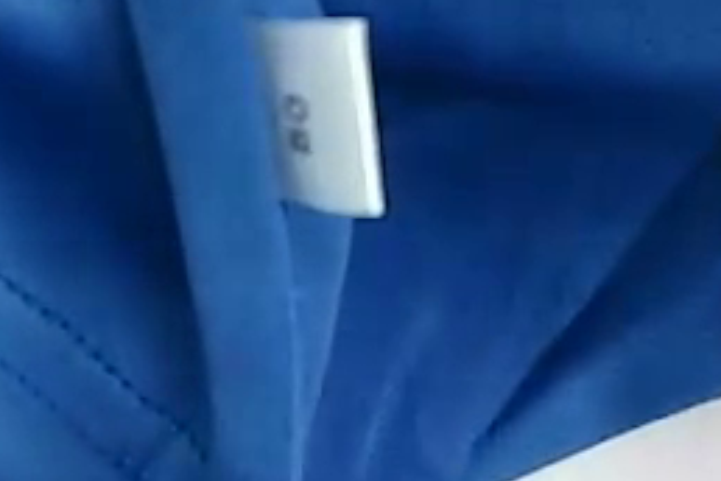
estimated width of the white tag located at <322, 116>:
0.01 metres
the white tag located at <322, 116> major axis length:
0.02 metres
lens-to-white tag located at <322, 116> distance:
0.14 metres
